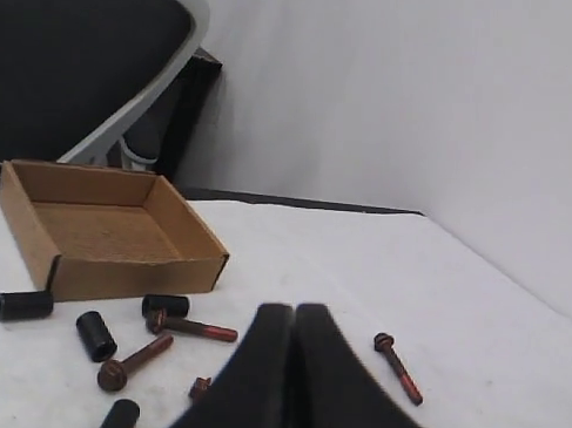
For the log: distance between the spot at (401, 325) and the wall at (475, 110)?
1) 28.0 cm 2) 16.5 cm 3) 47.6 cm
3)

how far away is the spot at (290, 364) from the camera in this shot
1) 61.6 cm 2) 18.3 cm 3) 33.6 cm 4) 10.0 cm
4)

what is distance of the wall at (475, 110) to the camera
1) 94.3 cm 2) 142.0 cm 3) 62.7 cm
1)

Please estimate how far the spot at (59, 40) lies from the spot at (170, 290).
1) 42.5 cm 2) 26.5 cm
1)

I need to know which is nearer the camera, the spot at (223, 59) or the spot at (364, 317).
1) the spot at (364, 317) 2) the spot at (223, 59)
1)

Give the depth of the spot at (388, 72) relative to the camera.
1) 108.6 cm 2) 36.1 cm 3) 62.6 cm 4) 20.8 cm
1)

